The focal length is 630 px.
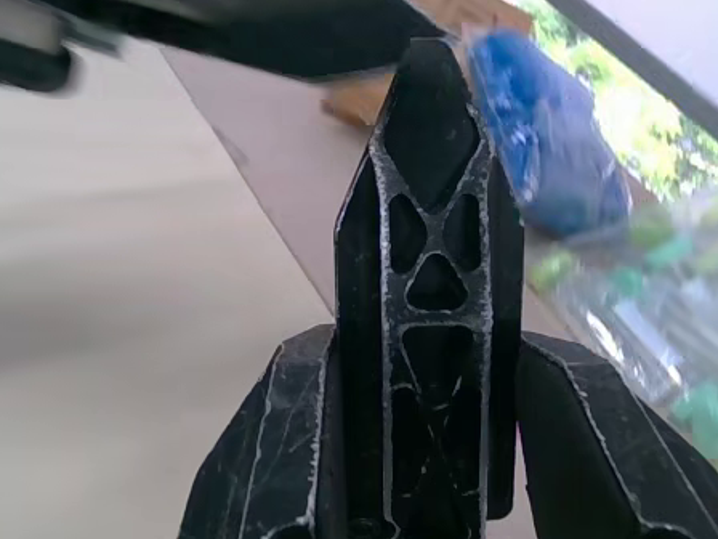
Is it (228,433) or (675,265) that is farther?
(675,265)

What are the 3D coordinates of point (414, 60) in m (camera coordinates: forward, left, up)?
(0.090, -0.008, 0.030)

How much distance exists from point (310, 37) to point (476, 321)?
0.208ft

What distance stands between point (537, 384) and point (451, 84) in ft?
0.141

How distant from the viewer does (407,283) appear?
8.4 centimetres

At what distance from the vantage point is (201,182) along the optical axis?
0.396m

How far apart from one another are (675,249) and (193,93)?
1.198ft

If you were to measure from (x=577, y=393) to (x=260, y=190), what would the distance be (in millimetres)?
356

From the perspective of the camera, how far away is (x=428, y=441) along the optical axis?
0.085 m

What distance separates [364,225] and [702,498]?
0.050 m

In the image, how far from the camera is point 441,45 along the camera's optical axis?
9.2cm

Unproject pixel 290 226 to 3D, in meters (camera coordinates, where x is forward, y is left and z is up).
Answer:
(0.396, 0.041, 0.027)

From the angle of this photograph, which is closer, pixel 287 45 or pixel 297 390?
pixel 297 390

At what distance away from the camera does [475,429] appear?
0.084 m

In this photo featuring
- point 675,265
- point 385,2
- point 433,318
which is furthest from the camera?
point 675,265

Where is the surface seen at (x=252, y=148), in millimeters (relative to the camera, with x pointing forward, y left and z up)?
(434, 71, 83)

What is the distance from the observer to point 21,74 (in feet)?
0.388

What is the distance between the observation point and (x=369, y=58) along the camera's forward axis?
11.7cm

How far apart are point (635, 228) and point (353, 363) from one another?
1.398ft

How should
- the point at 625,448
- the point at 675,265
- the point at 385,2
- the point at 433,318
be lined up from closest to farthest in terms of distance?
the point at 625,448, the point at 433,318, the point at 385,2, the point at 675,265

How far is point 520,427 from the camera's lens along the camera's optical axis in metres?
0.084

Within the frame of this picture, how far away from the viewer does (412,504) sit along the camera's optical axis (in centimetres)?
8.6
